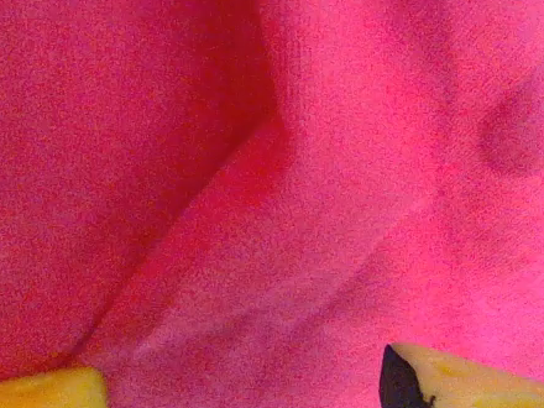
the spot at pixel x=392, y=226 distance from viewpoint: 10.3cm.
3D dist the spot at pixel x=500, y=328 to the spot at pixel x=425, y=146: 5.4cm.
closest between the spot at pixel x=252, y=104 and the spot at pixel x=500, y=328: The spot at pixel x=252, y=104.
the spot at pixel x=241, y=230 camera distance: 8.7cm.
